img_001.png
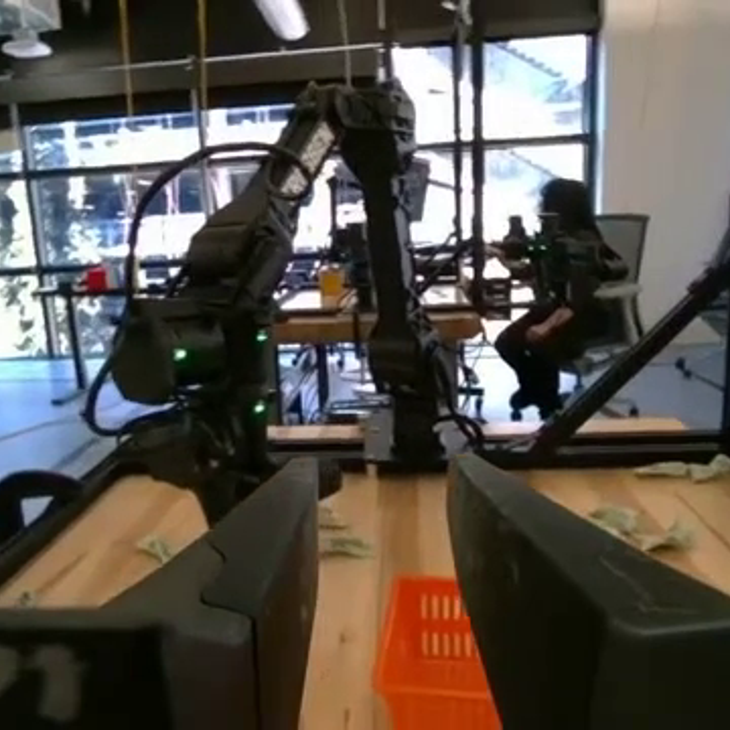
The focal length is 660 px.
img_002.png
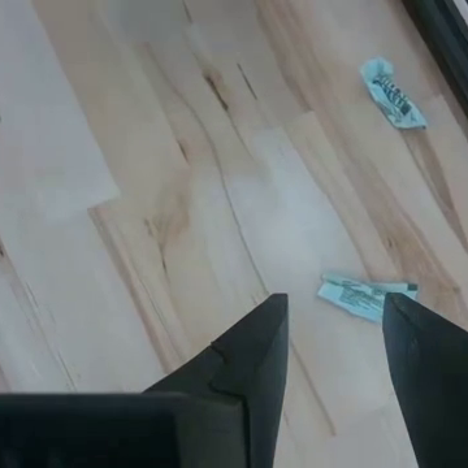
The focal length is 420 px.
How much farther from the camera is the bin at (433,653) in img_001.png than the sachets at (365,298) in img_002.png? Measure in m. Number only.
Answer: 0.180
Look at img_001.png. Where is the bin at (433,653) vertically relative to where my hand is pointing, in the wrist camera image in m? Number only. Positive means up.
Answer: -0.265
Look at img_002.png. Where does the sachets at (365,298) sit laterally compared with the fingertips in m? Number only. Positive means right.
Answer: 0.031
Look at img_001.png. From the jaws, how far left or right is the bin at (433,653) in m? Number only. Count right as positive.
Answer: 0.057
